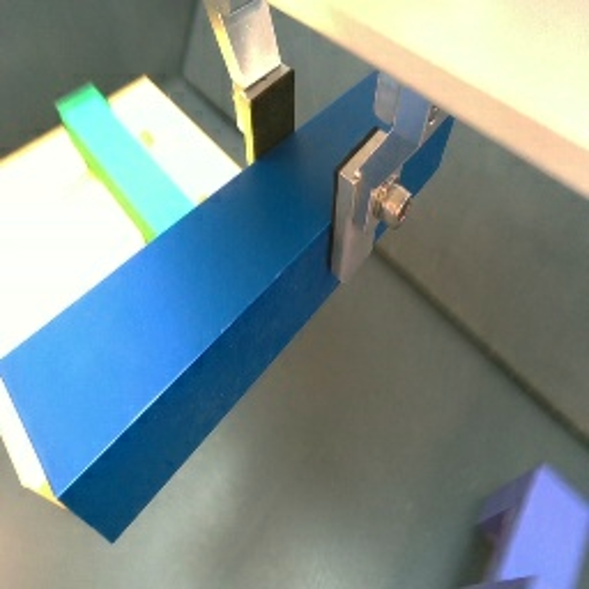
Query: In terms of depth, which comes first from the camera: the spot at pixel [129, 452] or the spot at pixel [507, 551]?
(A) the spot at pixel [129, 452]
(B) the spot at pixel [507, 551]
Result: A
Query: Estimate the camera's range to the spot at pixel [155, 316].
(A) 1 inch
(B) 2 inches
(C) 4 inches
Result: C
Query: distance camera the spot at pixel [185, 392]
(A) 8 inches
(B) 4 inches
(C) 18 inches
Result: B
Query: Tell me the distance between the camera and the spot at pixel [219, 102].
(A) 18 inches
(B) 9 inches
(C) 5 inches
Result: A
Query: Is the spot at pixel [97, 65] at a shallower depth than the spot at pixel [274, 251]?
(A) Yes
(B) No
Result: B
Query: Work out how far the spot at pixel [507, 551] is from the spot at pixel [97, 65].
(A) 57 inches
(B) 34 inches
(C) 12 inches
(D) 20 inches
Result: D
